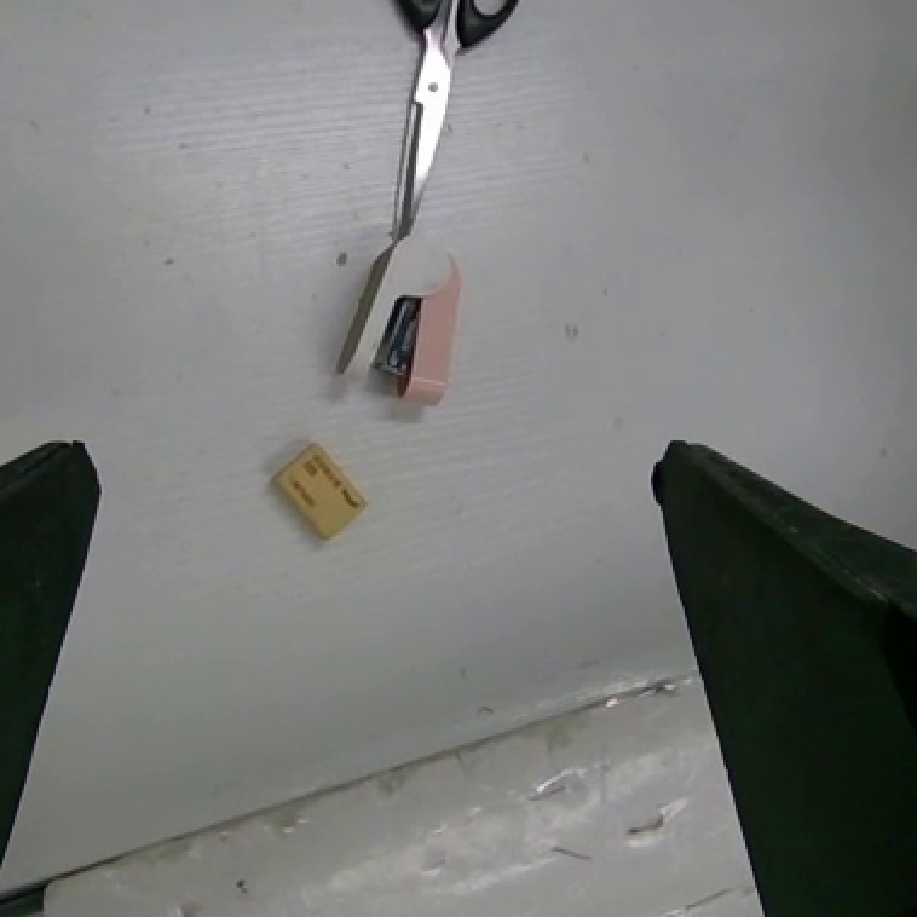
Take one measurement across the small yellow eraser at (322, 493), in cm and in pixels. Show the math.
Real span ≈ 3.2 cm
Edges: (294, 461), (348, 523)
Span in pixels = √((348 − 294)² + (523 − 461)²) = 82 px
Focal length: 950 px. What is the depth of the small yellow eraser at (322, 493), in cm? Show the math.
Distance from the camera = focal length × real span ÷ span in pixels = 950 × 3.2 ÷ 82 = 37.1 cm
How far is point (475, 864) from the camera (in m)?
0.378
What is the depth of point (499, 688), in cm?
39.2
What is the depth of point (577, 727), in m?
0.399
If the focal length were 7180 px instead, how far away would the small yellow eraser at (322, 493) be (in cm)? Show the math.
Distance from the camera = focal length × real span ÷ span in pixels = 7180 × 3.2 ÷ 82 = 280.2 cm
